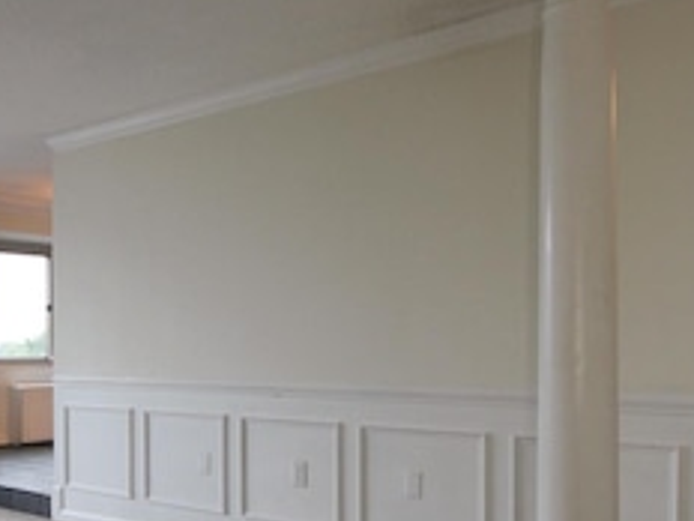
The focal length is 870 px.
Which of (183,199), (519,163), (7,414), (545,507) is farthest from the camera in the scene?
(7,414)

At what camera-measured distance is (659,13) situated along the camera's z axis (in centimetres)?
350

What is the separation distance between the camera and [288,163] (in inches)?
173

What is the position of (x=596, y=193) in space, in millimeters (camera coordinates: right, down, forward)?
(749, -189, 2932)

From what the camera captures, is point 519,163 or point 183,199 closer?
point 519,163

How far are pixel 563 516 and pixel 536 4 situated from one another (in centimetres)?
198

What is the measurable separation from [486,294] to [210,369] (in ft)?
5.26

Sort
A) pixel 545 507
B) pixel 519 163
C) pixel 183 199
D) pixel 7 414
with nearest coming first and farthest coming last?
pixel 545 507
pixel 519 163
pixel 183 199
pixel 7 414

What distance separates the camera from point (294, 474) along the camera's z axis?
4.23m

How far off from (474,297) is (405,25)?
1175 millimetres

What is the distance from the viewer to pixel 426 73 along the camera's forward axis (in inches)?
158

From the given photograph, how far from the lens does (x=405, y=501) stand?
3883 millimetres

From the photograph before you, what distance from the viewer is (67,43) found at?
3829 mm

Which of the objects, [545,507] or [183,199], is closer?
[545,507]

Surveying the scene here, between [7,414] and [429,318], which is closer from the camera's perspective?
[429,318]

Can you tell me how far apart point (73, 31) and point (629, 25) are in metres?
2.18

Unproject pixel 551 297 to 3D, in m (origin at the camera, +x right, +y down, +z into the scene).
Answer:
(0.63, 0.14, 2.93)

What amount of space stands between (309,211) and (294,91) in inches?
23.6

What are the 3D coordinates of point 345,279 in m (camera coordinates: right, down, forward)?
(-0.03, 0.11, 4.15)

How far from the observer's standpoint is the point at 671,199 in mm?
3408

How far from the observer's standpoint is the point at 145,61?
412 cm

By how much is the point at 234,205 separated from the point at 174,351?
35.2 inches

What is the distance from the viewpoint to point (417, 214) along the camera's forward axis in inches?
156
